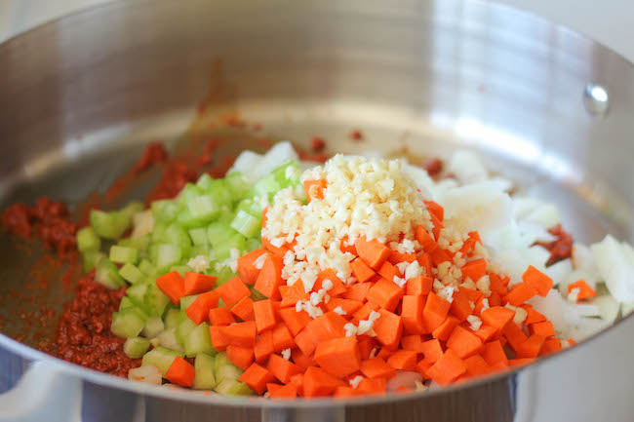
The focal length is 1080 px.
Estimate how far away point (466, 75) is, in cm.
55.5
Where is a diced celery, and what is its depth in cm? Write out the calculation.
Pixel: (161, 358)
Edges: (142, 361), (184, 355)
Size in the image = √((184 - 142)² + (361 - 355)²) = 42 px
Real size ≈ 1.7 cm
Depth = focal length · real size / size in the image = 1080 · 1.7 / 42 = 43.7 cm
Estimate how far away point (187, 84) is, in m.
0.562
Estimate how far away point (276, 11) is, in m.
0.557
